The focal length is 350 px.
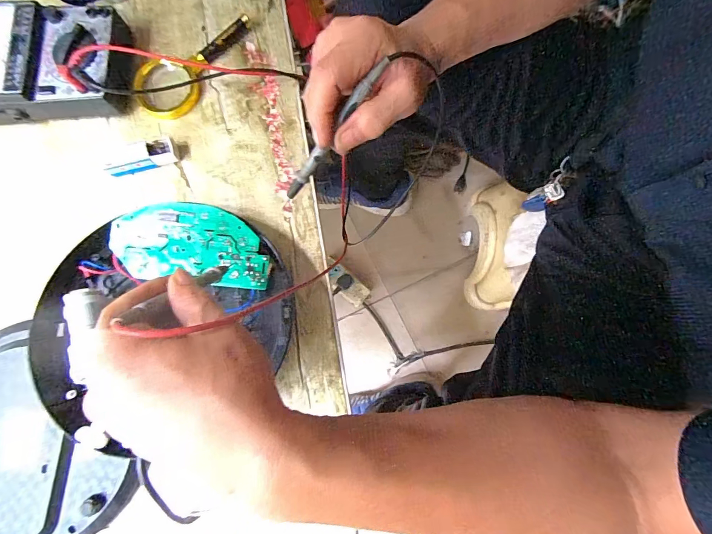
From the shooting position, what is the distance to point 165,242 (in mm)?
323

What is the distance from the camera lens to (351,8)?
70.5cm

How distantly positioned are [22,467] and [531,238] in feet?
2.144

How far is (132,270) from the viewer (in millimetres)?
322

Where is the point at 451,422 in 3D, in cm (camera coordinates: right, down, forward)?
(6.1, 9.9, 22.1)

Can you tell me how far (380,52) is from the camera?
0.243 meters

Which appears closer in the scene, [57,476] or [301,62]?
[57,476]

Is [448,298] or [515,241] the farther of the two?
[448,298]

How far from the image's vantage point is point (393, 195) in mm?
774

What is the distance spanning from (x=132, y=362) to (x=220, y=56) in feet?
1.214

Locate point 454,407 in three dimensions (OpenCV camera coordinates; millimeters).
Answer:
(70, 99, 244)

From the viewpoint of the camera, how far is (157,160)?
36.6 cm

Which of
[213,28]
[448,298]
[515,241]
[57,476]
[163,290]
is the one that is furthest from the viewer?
[448,298]

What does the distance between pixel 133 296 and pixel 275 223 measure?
0.582ft

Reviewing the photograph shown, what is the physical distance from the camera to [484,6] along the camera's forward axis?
30.2 centimetres

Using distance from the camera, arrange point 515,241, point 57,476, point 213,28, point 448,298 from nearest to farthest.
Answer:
point 57,476
point 213,28
point 515,241
point 448,298

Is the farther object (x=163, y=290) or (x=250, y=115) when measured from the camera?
(x=250, y=115)

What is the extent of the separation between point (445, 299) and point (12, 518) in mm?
751

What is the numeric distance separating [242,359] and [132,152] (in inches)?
11.88

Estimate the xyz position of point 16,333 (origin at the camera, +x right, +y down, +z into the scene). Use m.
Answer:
(-0.335, 0.066, 0.342)

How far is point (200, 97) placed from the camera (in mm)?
386

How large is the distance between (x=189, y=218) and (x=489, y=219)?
0.591m

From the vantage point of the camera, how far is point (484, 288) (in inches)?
29.90
